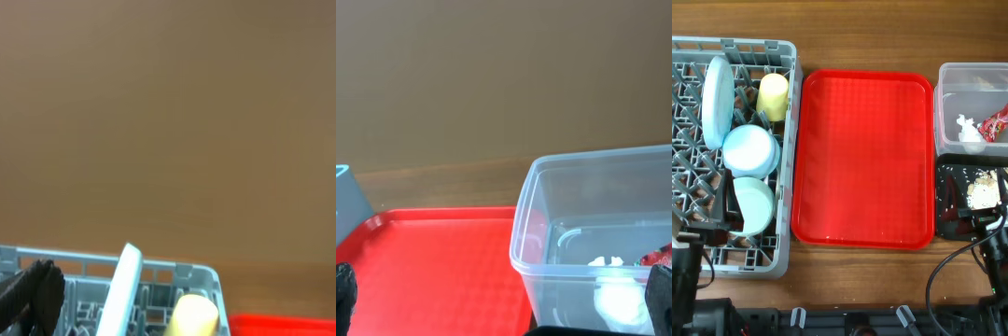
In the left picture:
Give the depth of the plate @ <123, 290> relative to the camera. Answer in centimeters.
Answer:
Maybe 28.8 cm.
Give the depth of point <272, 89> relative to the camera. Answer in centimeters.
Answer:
Maybe 61.1 cm.
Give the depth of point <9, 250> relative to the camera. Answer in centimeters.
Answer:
Maybe 50.9 cm.
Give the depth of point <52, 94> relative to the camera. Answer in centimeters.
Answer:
Maybe 61.4 cm.
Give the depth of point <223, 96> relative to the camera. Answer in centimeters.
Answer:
Maybe 61.5 cm.
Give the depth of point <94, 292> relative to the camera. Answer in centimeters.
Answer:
Maybe 49.6 cm.
